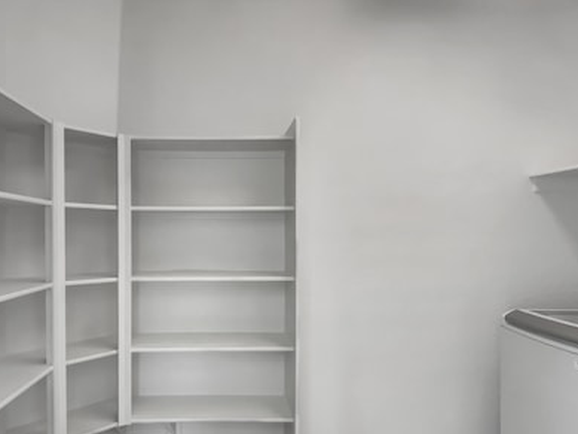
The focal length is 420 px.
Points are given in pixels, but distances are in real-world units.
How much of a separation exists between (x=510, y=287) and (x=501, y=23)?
154cm

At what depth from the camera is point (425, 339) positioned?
2.58 metres

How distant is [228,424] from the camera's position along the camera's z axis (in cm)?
237

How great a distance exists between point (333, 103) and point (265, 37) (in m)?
0.55

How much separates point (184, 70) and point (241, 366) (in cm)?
176

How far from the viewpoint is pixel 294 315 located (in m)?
2.06

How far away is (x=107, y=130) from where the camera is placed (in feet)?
7.68

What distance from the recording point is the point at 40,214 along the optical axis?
6.48 ft

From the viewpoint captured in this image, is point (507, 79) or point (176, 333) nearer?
point (176, 333)

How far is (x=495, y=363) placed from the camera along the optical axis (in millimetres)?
2613

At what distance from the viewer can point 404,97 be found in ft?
8.76

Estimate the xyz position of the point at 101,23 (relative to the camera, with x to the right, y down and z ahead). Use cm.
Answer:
(-106, -108, 236)

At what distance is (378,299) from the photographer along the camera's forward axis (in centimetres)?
255

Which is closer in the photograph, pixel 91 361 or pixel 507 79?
pixel 91 361

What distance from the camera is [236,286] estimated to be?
2.42 meters

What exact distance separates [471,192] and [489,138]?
12.9 inches

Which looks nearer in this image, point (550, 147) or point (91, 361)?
point (91, 361)

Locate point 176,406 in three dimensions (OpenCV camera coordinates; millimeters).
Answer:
(-626, 1046, 2175)

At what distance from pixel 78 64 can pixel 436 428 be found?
292cm

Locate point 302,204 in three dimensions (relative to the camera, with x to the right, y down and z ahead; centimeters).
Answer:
(6, -6, 253)

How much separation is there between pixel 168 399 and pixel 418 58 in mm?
2457
